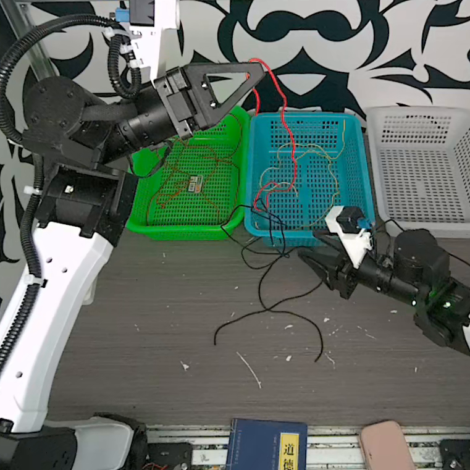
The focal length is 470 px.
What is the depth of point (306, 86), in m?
1.17
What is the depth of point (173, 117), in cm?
45.5
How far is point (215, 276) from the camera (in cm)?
97.7
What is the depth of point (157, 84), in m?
0.45
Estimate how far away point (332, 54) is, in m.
1.11
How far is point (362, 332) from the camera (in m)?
0.91
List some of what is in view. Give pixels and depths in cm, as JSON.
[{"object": "white plastic basket", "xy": [435, 170], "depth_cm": 116.3}]
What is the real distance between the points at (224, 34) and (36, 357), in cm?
82.1
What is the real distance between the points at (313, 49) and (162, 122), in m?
0.69
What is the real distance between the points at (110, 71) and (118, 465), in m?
0.53
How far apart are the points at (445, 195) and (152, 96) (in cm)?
83.3
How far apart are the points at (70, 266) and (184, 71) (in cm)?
21.8
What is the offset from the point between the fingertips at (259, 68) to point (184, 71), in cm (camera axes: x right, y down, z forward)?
-7.3, 1.0, -2.5
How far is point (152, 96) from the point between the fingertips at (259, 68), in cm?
11.4
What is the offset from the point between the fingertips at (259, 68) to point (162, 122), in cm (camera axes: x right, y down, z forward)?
-9.8, 6.0, -1.7
